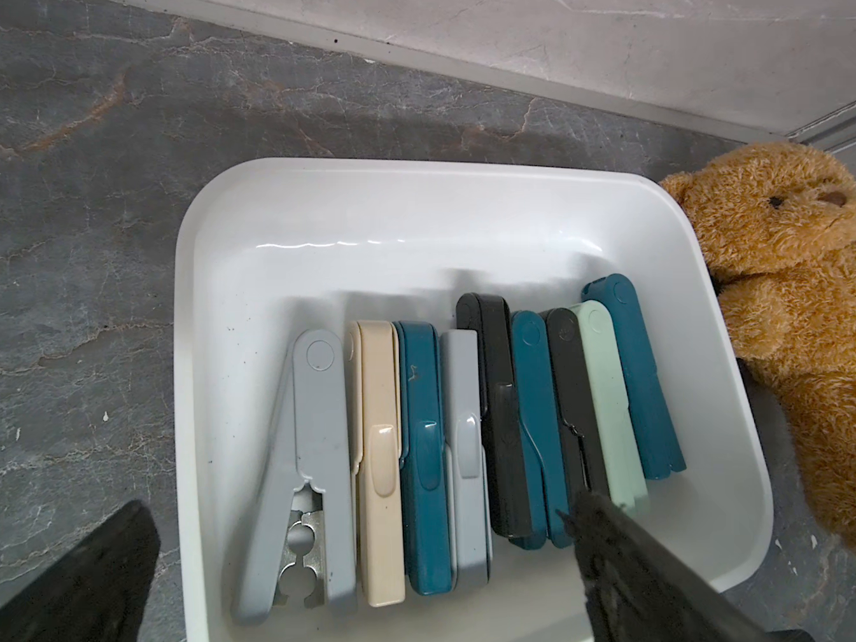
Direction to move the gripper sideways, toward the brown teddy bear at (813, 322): right.
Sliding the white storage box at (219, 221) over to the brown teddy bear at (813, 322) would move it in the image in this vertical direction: down.
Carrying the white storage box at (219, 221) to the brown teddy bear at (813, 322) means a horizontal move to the right in the frame.
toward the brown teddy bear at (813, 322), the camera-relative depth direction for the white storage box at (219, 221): farther
